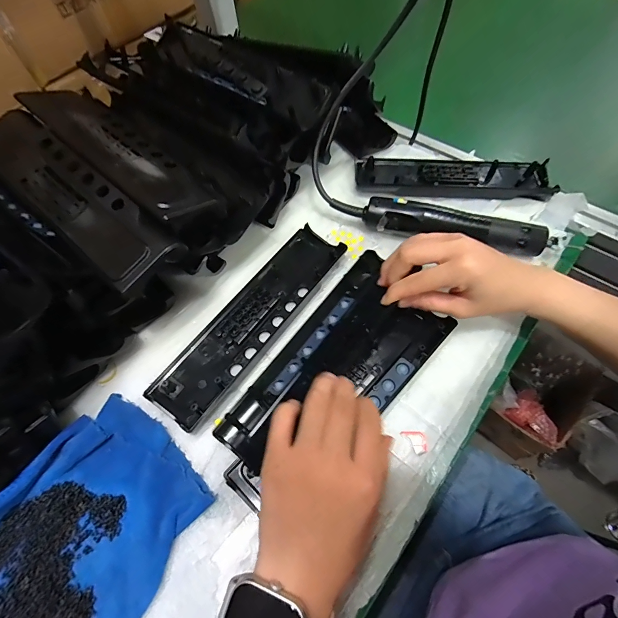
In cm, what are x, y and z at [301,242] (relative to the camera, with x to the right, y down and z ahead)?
(-0.8, -7.7, 41.9)

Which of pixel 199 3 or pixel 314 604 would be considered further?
pixel 199 3

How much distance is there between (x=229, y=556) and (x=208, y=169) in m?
0.376

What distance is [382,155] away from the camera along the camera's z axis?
499 mm

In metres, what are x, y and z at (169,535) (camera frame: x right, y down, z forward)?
(-0.110, 0.179, 0.272)

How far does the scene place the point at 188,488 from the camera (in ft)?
0.951

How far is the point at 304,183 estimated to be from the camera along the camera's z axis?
48.4 cm

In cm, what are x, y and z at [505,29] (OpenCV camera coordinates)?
(49.2, -69.5, 91.0)

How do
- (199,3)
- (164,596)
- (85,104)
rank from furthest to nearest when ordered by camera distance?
(199,3), (85,104), (164,596)

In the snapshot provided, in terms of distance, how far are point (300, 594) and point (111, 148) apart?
1.280ft

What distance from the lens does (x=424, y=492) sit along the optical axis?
28.7 cm

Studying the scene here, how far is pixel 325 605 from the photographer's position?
0.194 metres

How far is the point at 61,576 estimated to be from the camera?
0.866 ft

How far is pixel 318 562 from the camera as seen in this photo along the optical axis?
0.195 m

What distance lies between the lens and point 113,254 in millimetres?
304

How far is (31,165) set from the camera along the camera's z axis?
341mm

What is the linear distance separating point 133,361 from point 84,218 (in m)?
0.140

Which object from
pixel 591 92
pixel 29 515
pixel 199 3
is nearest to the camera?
pixel 29 515

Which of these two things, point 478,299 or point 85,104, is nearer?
point 478,299

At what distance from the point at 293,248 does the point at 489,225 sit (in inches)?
8.61

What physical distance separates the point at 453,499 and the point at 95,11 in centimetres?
117.8

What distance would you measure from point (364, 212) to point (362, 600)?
0.362 m

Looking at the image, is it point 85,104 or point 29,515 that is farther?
point 85,104
